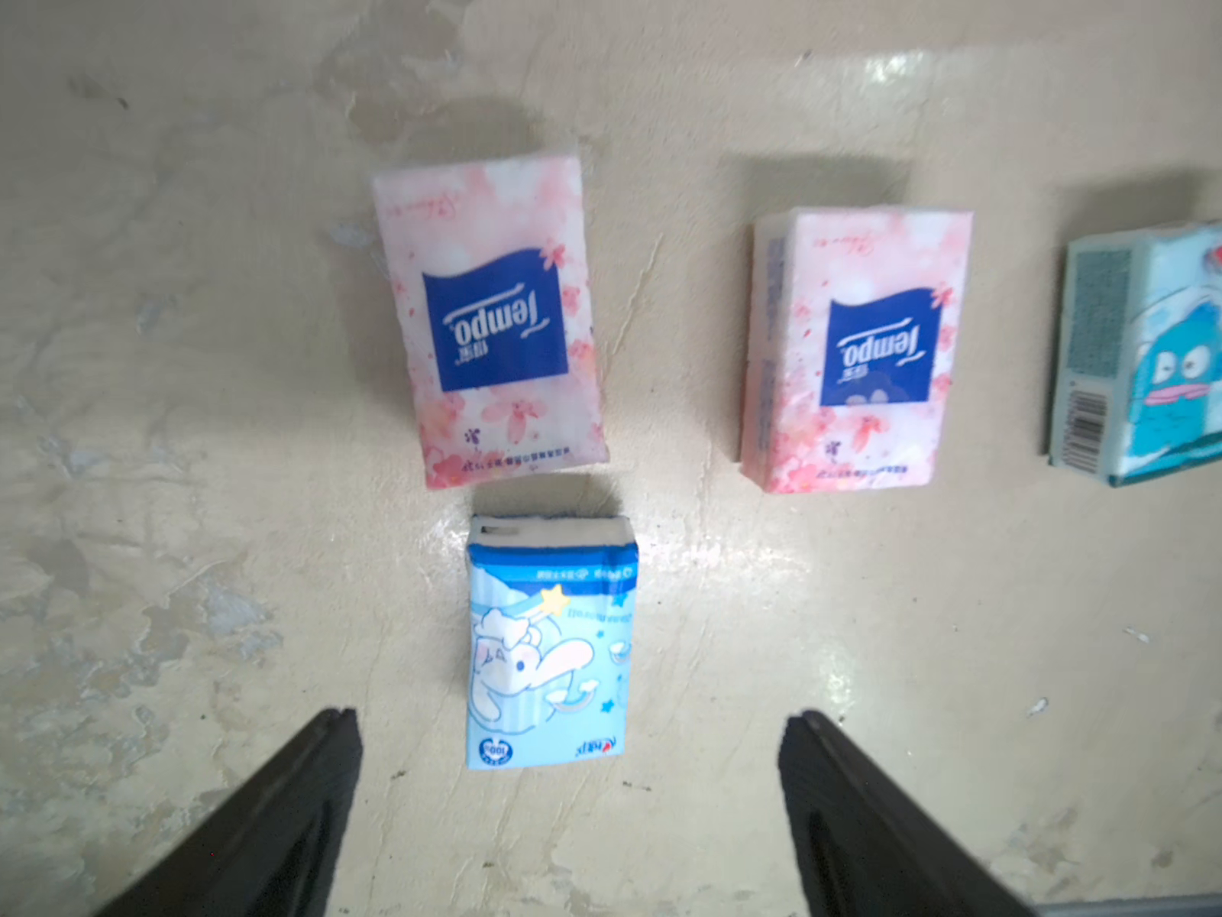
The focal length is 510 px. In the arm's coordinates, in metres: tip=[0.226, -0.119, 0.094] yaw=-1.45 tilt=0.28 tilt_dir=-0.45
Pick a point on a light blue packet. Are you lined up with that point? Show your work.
Light blue packet: at (549, 642)
Where the gripper would land: (548, 588)
Error right in the picture ≈ 0.000 m
Error up in the picture ≈ -0.015 m
Picture right, in the arm's axes = (cos(yaw), sin(yaw)) = (cos(-1.45), sin(-1.45)) = (0.121, -0.993)
Picture up, in the arm's axes = (-sin(yaw), cos(yaw)) = (0.993, 0.121)
Move = error right × picture right + error up × picture up = 0.000 × (0.121, -0.993) + (-0.015) × (0.993, 0.121) = (-0.015, -0.002) m
Target = tip + move = (0.226, -0.119) + (-0.015, -0.002) = (0.211, -0.121) m
Distance to move = √((-0.015)² + (-0.002)²) = 0.015 m
Lined up (within 0.02 m)? 0.015 < 0.02, so yes
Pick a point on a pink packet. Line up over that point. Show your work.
Pink packet: at (496, 318)
Where the gripper would land: (548, 588)
Error right in the picture ≈ -0.012 m
Error up in the picture ≈ 0.070 m
Picture right, in the arm's axes = (cos(yaw), sin(yaw)) = (cos(-1.45), sin(-1.45)) = (0.121, -0.993)
Picture up, in the arm's axes = (-sin(yaw), cos(yaw)) = (0.993, 0.121)
Move = error right × picture right + error up × picture up = -0.012 × (0.121, -0.993) + 0.070 × (0.993, 0.121) = (0.068, 0.020) m
Target = tip + move = (0.226, -0.119) + (0.068, 0.020) = (0.294, -0.099) m
Distance to move = √(0.068² + 0.020²) = 0.071 m
Lined up to begin with (within 0.02 m)? 0.071 ≥ 0.02, so no
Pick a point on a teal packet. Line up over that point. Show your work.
Teal packet: at (1174, 342)
Where the gripper would land: (548, 588)
Error right in the picture ≈ 0.183 m
Error up in the picture ≈ 0.062 m
Picture right, in the arm's axes = (cos(yaw), sin(yaw)) = (cos(-1.45), sin(-1.45)) = (0.121, -0.993)
Picture up, in the arm's axes = (-sin(yaw), cos(yaw)) = (0.993, 0.121)
Move = error right × picture right + error up × picture up = 0.183 × (0.121, -0.993) + 0.062 × (0.993, 0.121) = (0.084, -0.174) m
Target = tip + move = (0.226, -0.119) + (0.084, -0.174) = (0.310, -0.293) m
Distance to move = √(0.084² + (-0.174)²) = 0.193 m
Lined up to begin with (within 0.02 m)? 0.193 ≥ 0.02, so no
